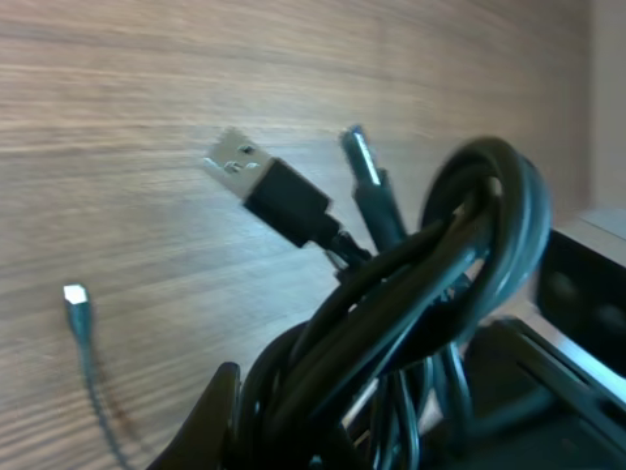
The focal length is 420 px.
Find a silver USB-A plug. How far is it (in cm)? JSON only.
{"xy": [238, 163], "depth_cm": 10.8}
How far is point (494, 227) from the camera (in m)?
0.074
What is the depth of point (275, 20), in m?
0.290
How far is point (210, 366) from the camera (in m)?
0.269
